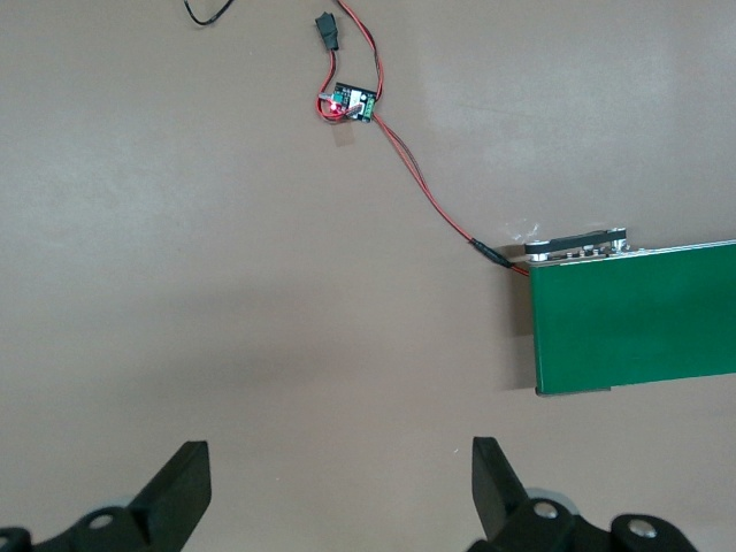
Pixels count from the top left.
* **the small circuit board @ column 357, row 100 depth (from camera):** 51.6 centimeters
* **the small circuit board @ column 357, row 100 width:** 3.5 centimeters
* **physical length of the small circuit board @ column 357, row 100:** 4.9 centimeters
